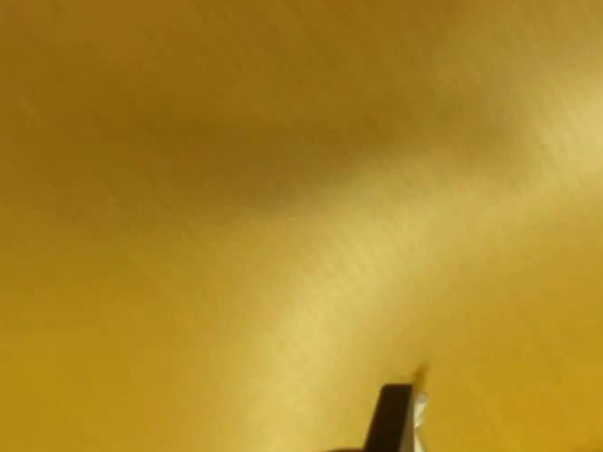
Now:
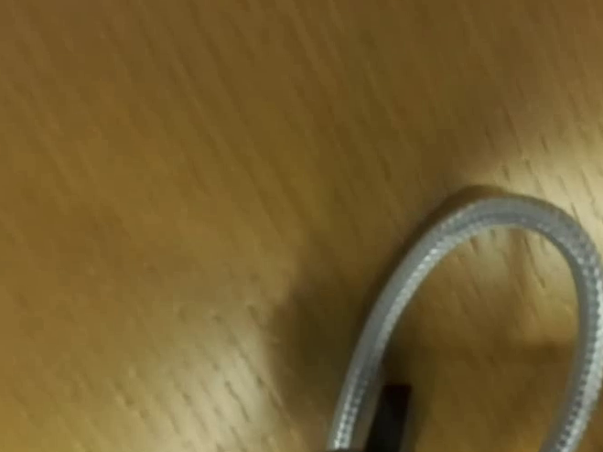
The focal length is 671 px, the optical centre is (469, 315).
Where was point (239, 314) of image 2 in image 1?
out of view
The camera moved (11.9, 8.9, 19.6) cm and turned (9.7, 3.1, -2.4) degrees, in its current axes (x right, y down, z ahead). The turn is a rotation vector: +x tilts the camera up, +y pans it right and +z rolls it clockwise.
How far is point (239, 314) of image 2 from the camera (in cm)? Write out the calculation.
In image 1: out of view, so can't triangulate
Depth ~ 15.0 cm
